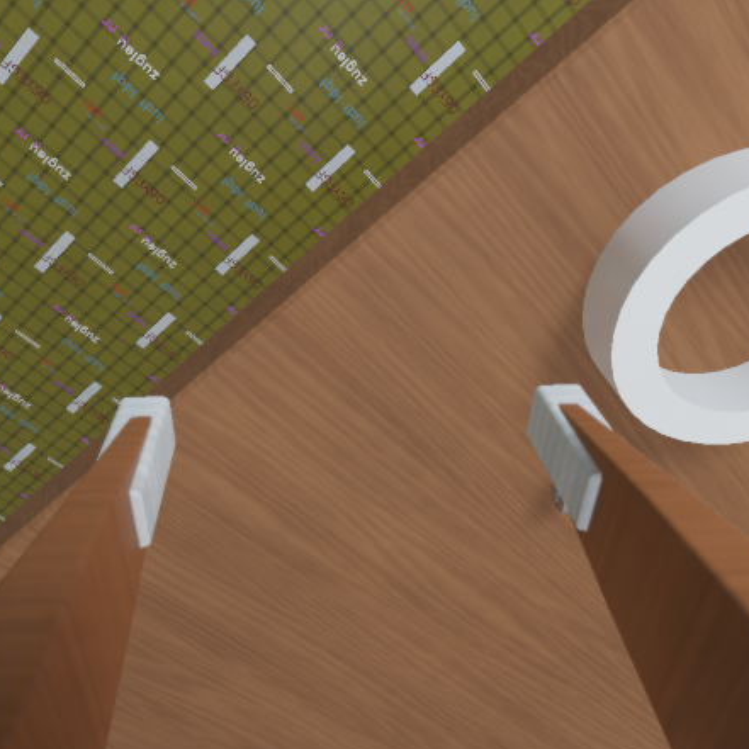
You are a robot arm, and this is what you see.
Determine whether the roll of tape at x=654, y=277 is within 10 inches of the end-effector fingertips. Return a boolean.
true

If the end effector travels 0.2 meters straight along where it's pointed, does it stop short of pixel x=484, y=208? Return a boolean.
false

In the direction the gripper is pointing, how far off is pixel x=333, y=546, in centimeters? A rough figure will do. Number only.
11

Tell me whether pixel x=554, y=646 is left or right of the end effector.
right

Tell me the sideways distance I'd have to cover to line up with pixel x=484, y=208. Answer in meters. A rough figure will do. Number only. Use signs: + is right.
0.05

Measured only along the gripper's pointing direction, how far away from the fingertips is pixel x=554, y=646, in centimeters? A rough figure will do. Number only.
11

